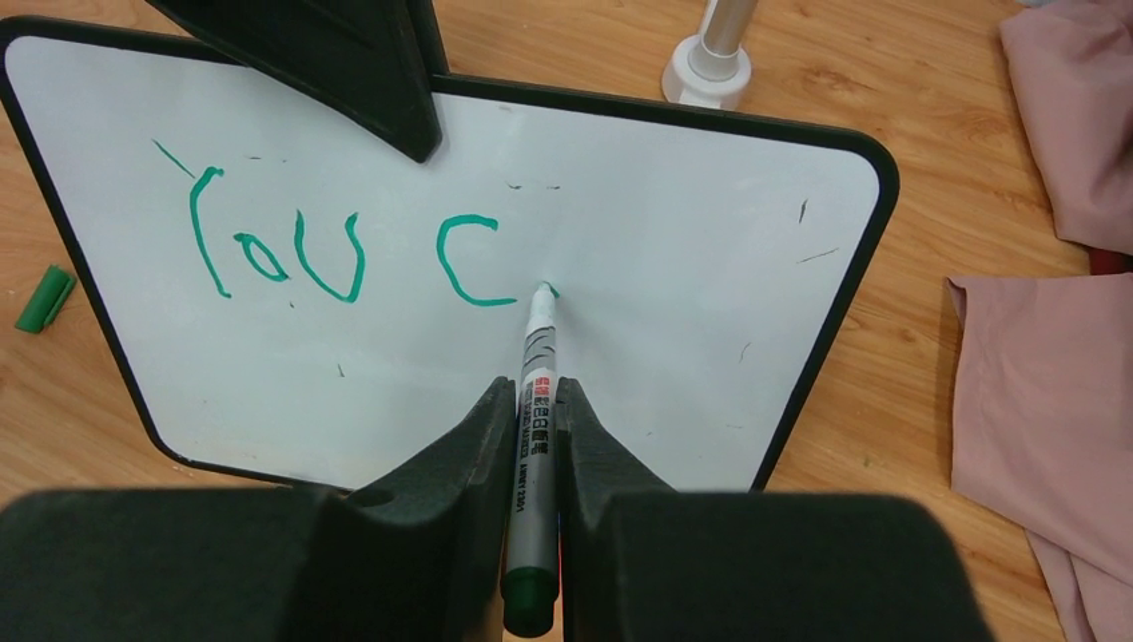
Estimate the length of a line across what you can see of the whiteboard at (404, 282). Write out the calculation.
True span ≈ 29.0 cm
Edge pixels: (64, 236), (828, 340)
Apparent span = √((828 - 64)² + (340 - 236)²) = 771 px
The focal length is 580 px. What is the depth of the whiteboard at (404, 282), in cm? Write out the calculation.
Depth = focal length · true span / apparent span = 580 · 29.0 / 771 = 21.8 cm
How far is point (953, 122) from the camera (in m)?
0.425
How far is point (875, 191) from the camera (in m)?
0.176
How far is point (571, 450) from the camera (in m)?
0.096
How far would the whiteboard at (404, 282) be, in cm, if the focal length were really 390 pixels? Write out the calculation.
Depth = focal length · true span / apparent span = 390 · 29.0 / 771 = 14.7 cm
